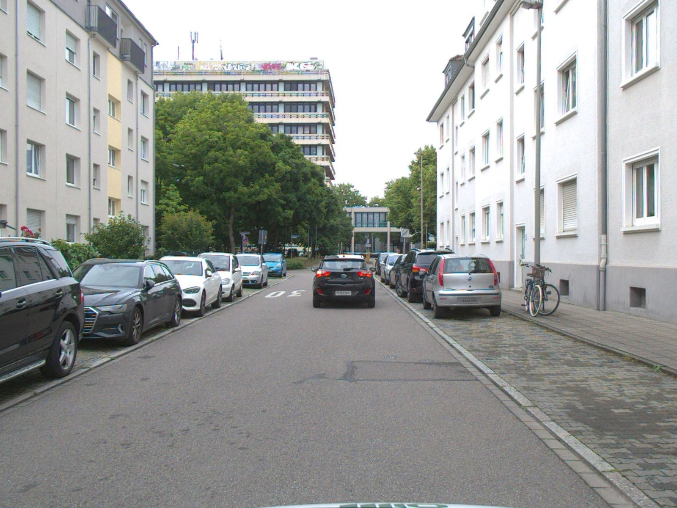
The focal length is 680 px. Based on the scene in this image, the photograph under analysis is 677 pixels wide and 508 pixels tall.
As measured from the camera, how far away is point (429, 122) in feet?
154

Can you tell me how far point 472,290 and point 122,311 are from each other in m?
8.04

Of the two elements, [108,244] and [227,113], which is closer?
[108,244]

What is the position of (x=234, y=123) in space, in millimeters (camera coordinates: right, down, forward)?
(-9719, -11605, 63966)

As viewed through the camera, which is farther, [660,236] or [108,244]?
[108,244]

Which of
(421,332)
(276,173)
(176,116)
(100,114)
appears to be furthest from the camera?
(176,116)

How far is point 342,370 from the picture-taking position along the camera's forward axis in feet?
30.0

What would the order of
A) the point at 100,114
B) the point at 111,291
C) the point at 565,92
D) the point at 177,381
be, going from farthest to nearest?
the point at 100,114 > the point at 565,92 > the point at 111,291 > the point at 177,381

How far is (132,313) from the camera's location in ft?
39.9

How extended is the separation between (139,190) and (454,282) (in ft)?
105

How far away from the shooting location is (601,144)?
16.4 m

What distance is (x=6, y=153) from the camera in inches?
1051

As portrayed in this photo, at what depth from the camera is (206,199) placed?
229ft

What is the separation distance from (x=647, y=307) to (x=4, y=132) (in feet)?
77.0

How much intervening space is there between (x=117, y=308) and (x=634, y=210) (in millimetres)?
11173

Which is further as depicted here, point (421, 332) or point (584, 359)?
point (421, 332)

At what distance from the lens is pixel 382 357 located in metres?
10.3

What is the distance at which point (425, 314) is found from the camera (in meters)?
17.3

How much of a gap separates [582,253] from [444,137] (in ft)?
85.2

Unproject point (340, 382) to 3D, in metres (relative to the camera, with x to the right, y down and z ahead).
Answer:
(0.03, 1.47, 8.20)

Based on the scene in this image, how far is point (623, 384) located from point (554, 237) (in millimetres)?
12463

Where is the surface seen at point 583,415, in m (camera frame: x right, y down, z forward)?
(2.38, 1.50, 6.59)

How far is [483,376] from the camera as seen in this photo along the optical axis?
28.3 feet
